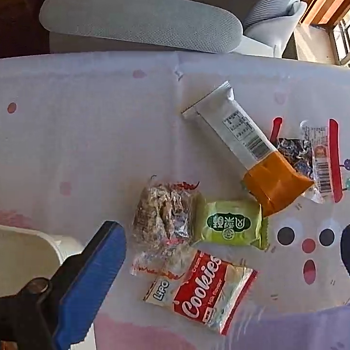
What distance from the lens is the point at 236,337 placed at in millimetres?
249

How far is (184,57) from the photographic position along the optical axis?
292 mm

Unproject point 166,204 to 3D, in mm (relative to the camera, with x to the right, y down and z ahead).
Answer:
(-7, 24, 242)

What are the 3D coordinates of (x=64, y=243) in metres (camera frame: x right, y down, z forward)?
(-0.085, 0.052, 0.210)

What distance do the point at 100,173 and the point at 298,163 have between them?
186 millimetres

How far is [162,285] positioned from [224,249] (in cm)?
6.6

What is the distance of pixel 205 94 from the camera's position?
285 mm

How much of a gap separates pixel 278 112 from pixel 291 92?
0.030 metres

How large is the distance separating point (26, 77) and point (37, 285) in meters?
0.281

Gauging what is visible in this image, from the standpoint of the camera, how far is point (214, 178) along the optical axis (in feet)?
0.893

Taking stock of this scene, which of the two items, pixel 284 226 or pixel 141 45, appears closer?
pixel 284 226

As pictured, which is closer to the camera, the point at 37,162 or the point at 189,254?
the point at 189,254

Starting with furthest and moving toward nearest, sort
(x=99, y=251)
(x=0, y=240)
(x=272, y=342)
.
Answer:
(x=272, y=342), (x=0, y=240), (x=99, y=251)

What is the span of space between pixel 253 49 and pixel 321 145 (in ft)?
0.555

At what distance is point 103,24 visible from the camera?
27.7cm

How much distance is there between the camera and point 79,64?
292 millimetres

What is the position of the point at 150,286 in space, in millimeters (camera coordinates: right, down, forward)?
(-25, 102, 257)

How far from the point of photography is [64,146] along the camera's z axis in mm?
279

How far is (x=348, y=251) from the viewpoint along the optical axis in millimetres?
96

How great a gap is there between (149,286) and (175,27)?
10.15 inches

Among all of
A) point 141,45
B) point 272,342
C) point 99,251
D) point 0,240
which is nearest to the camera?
point 99,251

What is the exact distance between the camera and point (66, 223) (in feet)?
0.878

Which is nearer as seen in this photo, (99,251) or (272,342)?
(99,251)
